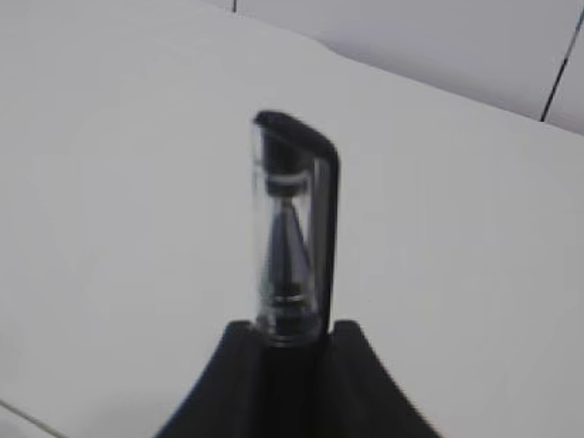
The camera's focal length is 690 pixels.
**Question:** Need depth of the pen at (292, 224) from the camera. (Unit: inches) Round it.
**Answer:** Approximately 4 inches.

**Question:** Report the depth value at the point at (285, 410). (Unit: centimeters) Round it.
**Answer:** It's roughly 11 centimeters from the lens.

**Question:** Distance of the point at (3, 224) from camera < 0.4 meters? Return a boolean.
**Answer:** false

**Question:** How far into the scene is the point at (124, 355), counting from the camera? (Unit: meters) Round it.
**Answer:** The depth is 0.43 meters.

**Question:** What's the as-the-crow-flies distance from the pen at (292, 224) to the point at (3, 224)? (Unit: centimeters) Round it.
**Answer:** 45 centimeters or so.

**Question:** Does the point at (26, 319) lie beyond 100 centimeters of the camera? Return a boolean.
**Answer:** false

